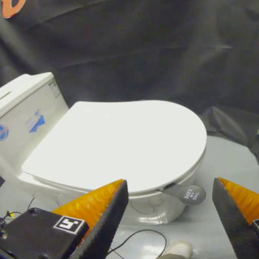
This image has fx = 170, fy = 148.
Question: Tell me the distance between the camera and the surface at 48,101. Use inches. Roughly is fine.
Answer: 22

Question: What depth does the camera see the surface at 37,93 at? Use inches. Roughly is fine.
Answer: 20

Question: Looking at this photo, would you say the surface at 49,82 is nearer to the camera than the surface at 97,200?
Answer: Nope.

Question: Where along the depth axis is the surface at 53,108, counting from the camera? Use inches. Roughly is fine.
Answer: 23

